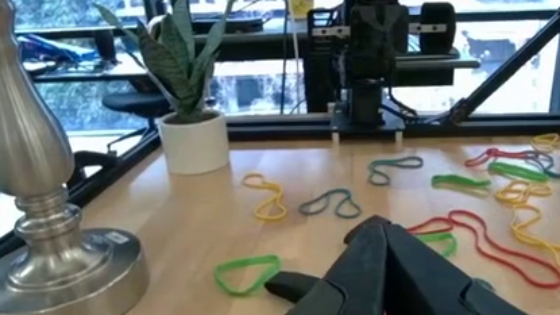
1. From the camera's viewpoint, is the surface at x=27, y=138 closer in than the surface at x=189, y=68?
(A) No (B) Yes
(B)
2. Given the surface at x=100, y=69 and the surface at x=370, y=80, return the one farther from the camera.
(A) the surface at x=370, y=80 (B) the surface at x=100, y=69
(B)
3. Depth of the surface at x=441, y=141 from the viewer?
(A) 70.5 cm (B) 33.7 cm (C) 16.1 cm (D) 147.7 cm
(A)
